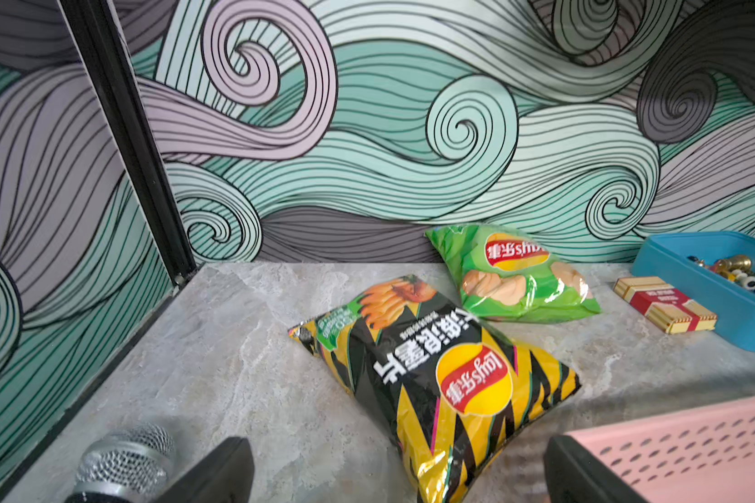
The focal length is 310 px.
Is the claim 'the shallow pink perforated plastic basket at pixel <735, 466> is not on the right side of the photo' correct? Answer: no
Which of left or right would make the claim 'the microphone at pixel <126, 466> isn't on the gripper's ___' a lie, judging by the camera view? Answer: left
